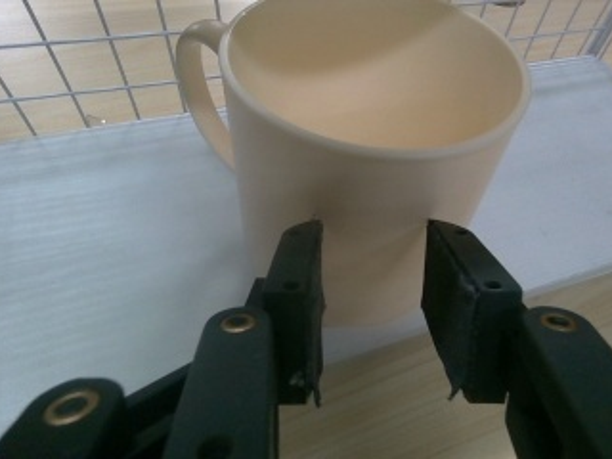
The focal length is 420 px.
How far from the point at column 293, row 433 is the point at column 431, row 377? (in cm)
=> roughly 5.8 cm
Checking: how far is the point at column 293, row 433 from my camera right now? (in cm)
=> roughly 15.2 cm
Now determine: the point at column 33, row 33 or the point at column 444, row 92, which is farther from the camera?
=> the point at column 33, row 33
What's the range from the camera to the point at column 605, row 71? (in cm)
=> roughly 27.8 cm
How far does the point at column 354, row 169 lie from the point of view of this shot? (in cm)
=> roughly 8.6 cm
